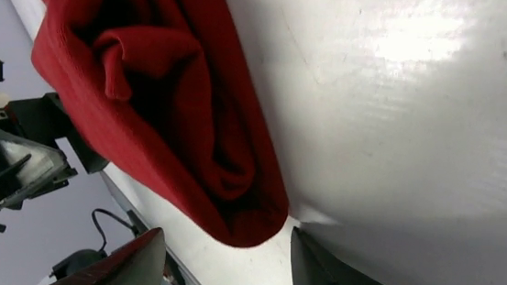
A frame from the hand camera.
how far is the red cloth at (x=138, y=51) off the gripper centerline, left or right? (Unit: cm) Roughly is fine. 2 to the left
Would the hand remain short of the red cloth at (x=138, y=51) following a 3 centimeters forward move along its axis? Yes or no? No.
